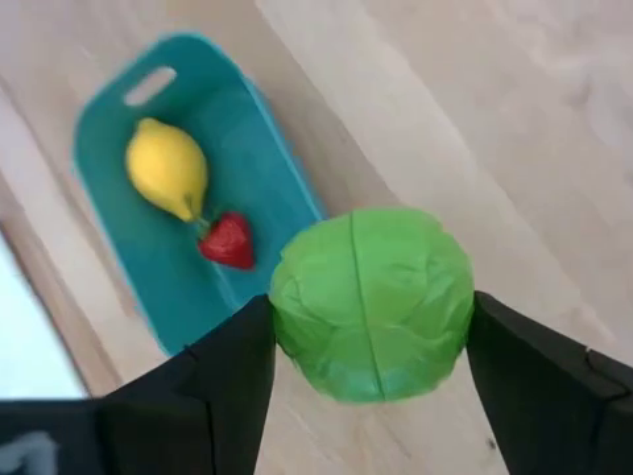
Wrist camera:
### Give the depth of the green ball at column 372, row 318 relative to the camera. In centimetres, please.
The green ball at column 372, row 318 sits 8.4 cm from the camera.

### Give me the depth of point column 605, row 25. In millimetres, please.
Point column 605, row 25 lies at roughly 188 mm from the camera.

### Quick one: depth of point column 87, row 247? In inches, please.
The range from the camera to point column 87, row 247 is 11.8 in.

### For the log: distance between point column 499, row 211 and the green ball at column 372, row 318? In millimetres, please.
The distance separating point column 499, row 211 and the green ball at column 372, row 318 is roughly 150 mm.

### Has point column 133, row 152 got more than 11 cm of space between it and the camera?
yes

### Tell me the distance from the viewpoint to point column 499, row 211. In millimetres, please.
Point column 499, row 211 sits 209 mm from the camera.

